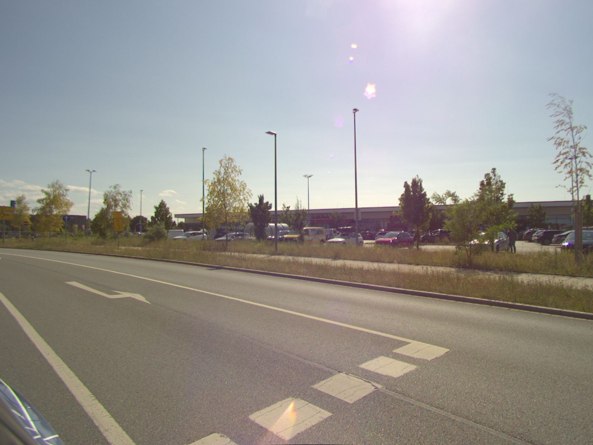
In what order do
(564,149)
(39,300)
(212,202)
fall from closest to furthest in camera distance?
(39,300) → (564,149) → (212,202)

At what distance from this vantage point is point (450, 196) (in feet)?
50.0

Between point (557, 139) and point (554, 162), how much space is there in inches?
35.1

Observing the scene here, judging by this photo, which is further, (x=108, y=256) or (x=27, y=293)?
(x=108, y=256)

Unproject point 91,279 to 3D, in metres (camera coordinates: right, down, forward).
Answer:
(-6.22, 1.67, 11.56)

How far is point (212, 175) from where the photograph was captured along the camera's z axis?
28.7 m

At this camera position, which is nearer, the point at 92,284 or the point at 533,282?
the point at 533,282

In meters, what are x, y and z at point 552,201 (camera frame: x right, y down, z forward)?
(42.66, -3.36, 59.55)

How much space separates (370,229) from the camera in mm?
70385

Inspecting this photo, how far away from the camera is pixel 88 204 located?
55104 millimetres

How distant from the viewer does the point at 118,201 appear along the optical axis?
132 feet

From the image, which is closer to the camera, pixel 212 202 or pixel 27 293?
pixel 27 293

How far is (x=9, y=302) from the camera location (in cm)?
793

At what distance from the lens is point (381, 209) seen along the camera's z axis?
2820 inches

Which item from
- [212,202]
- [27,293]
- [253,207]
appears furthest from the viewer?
[253,207]

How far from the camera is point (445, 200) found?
1498cm

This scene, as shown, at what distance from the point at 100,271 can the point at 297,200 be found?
19105mm

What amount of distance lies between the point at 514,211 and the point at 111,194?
126 feet

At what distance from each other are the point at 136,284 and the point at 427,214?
18619 mm

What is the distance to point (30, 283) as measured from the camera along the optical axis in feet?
35.6

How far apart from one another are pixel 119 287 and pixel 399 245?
899 inches

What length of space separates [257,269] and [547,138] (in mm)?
12166

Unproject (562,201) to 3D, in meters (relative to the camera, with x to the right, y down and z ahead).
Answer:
(44.02, -3.38, 59.11)
